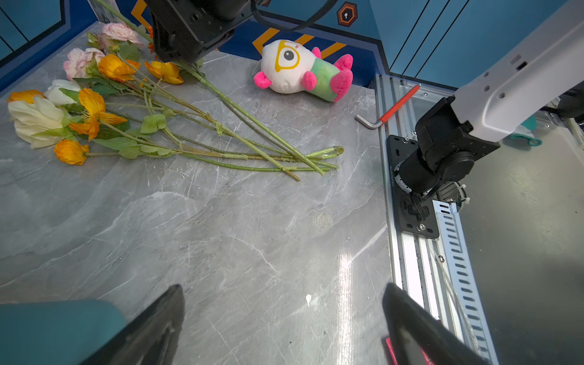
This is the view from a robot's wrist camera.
If you read the photo like a line of Hebrew text, does the teal vase seen at <57, 329> come before or after the middle?
after
From the camera's viewpoint, would 'go left of the teal vase seen at <57, 329>' be a good hint for finding the plush toy seen at <303, 70>?
no
Scanning the photo from top to bottom, do you reach the teal vase seen at <57, 329> after the plush toy seen at <303, 70>?
yes
